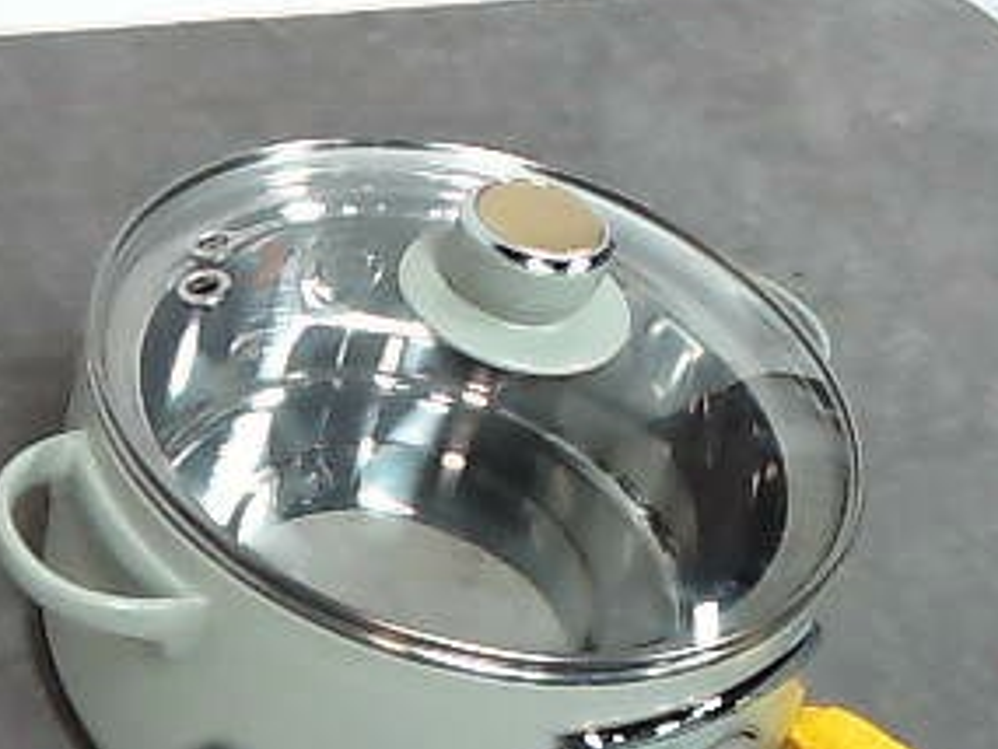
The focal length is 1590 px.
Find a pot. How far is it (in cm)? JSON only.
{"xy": [449, 484], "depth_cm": 59.1}
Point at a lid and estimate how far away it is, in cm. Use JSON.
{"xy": [628, 484], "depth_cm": 56.0}
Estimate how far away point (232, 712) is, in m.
0.429
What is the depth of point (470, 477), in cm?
58.6
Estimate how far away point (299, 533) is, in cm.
58.4
